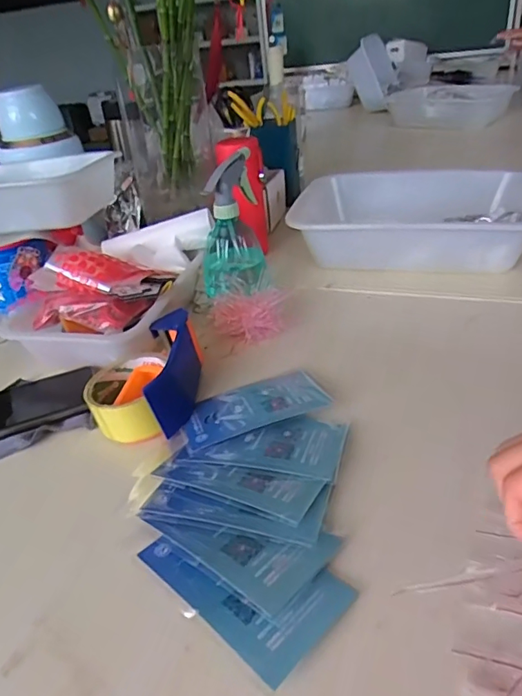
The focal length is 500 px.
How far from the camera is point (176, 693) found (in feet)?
0.955

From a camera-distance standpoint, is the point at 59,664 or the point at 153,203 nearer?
the point at 59,664

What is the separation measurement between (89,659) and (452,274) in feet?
1.895

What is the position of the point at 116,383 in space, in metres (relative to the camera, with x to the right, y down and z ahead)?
(-0.150, 0.036, 0.517)

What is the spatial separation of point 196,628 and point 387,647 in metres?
0.119

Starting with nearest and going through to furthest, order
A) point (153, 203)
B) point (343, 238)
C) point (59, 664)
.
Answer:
point (59, 664) < point (343, 238) < point (153, 203)

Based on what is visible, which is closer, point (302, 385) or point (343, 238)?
point (302, 385)

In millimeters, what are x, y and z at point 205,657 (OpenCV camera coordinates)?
(-34, 190, 306)

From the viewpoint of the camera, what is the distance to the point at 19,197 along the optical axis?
24.11 inches

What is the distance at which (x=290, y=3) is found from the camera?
244.7 cm

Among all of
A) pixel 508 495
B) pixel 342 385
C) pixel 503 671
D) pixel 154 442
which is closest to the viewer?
pixel 508 495

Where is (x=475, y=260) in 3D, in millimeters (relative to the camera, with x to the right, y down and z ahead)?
(283, -115, 656)

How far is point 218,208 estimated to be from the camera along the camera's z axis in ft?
2.004

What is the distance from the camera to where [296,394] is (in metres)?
0.484

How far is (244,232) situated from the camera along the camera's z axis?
0.644m

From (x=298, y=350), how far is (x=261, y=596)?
31.3 centimetres

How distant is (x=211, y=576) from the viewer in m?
0.329

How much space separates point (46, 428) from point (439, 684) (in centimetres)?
39.4

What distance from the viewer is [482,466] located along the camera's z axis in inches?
16.89

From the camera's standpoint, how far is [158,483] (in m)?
0.407

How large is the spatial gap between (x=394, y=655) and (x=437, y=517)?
11.0cm

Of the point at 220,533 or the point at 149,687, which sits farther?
the point at 220,533

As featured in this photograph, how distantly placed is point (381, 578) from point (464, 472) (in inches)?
5.38
